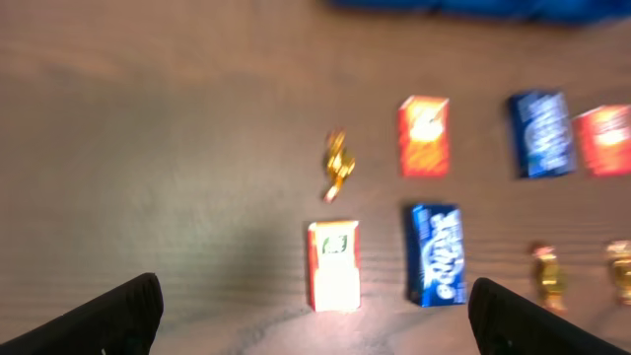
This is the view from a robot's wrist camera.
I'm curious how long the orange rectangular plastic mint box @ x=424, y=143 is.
Estimated 7.3 cm.

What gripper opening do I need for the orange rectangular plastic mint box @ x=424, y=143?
Close to 4.4 cm.

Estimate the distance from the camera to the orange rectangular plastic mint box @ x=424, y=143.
27.7 cm, roughly.

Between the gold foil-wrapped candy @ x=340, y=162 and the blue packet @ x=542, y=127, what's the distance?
I'd say 18.3 cm.

